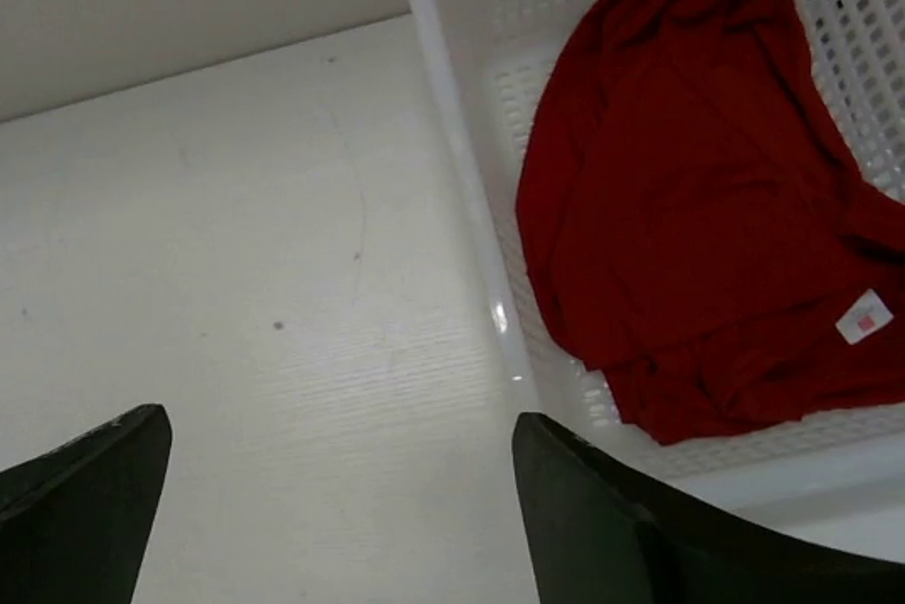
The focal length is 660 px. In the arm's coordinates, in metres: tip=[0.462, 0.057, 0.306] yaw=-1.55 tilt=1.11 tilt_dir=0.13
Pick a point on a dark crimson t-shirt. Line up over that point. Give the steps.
Dark crimson t-shirt: at (687, 196)
Spot straight below the gripper: (452, 475)
Error right in the image ~ 0.147 m
Error up in the image ~ 0.165 m
Image right, in the arm's axes = (cos(yaw), sin(yaw)) = (cos(-1.55), sin(-1.55)) = (0.021, -1.000)
Image up, in the arm's axes = (-sin(yaw), cos(yaw)) = (1.000, 0.021)
Move = error right * image right + error up * image up = 0.147 * (0.021, -1.000) + 0.165 * (1.000, 0.021) = (0.168, -0.144) m
Goal = tip + move = (0.462, 0.057) + (0.168, -0.144) = (0.630, -0.087) m
Distance to move = sqrt(0.168**2 + (-0.144)**2) = 0.221 m
Lined up before the move (within 0.02 m)? 0.221 >= 0.02, so no
